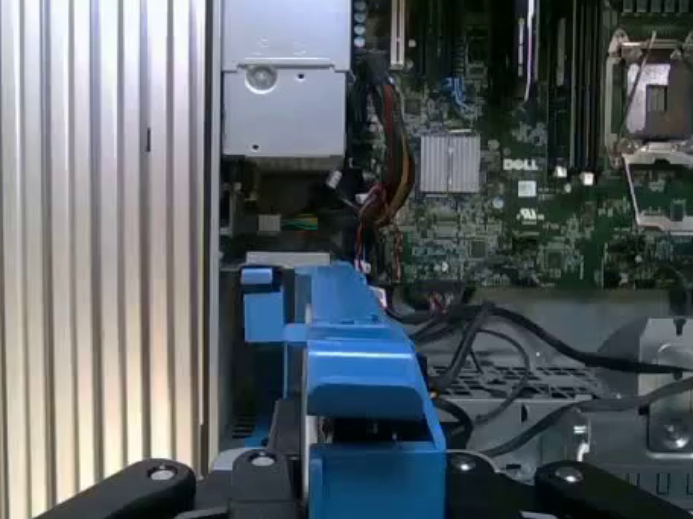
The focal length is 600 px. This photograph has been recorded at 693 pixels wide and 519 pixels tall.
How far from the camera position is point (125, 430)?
1.546 feet

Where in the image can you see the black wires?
[464,337]

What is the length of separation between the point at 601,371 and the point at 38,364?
1.371 ft

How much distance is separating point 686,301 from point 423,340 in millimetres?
203

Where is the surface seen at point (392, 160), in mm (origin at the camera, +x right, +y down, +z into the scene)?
(29, -64, 389)

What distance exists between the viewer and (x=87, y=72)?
1.471ft

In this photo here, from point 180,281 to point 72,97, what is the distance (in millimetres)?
167

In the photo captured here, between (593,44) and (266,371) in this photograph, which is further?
(593,44)

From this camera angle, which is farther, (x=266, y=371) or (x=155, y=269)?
(x=155, y=269)

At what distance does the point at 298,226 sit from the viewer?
1.270 ft

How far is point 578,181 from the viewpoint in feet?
1.513

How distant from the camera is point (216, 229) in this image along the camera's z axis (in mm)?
300

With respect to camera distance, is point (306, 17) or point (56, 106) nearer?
point (306, 17)

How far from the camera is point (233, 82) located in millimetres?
299

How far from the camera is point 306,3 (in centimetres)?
29.9

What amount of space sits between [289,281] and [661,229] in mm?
307

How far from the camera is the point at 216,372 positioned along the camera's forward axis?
0.308 m

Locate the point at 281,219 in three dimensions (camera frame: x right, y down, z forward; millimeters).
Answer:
(-41, -26, 380)
